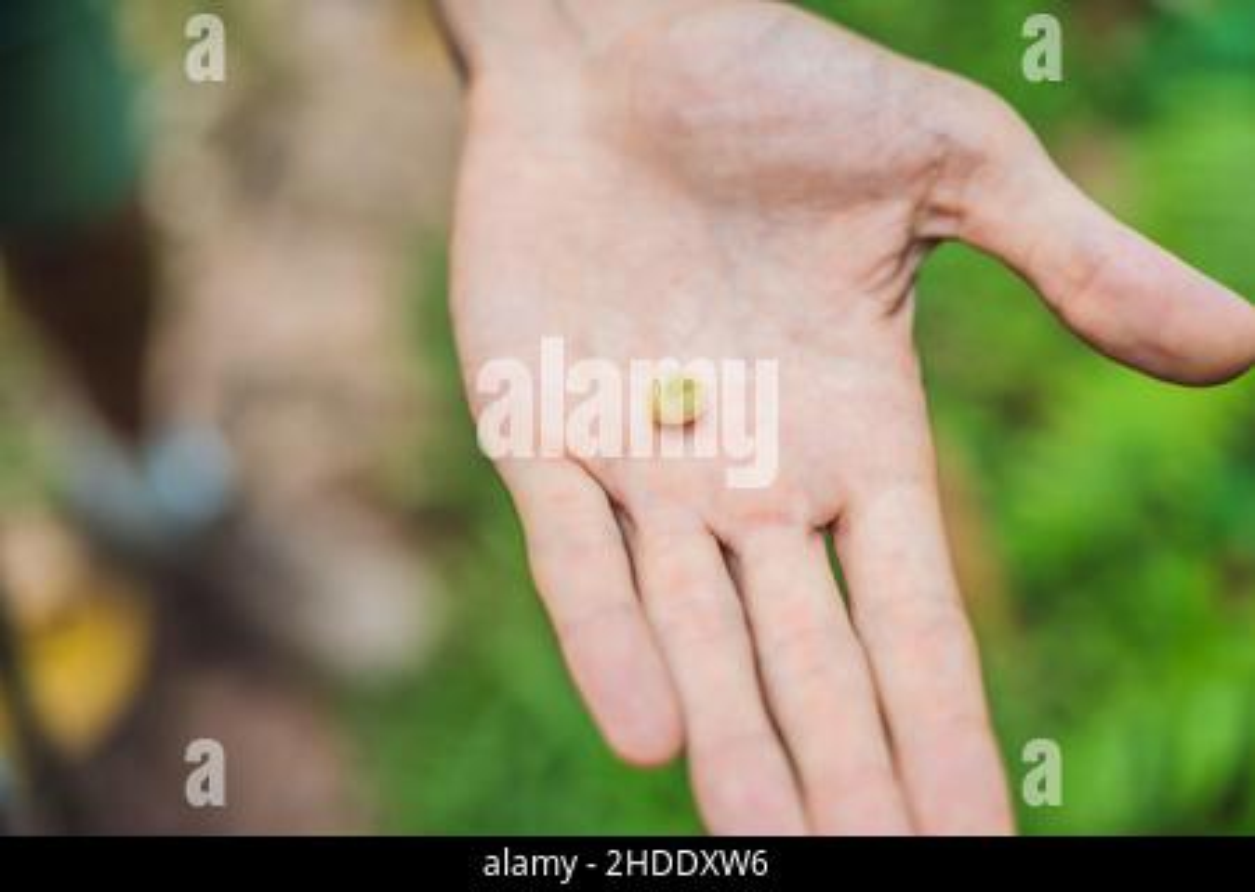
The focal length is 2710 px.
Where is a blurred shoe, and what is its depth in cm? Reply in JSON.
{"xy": [257, 553], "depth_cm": 168.0}
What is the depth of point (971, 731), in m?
1.17
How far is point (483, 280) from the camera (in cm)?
128.2
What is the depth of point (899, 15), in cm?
167.2
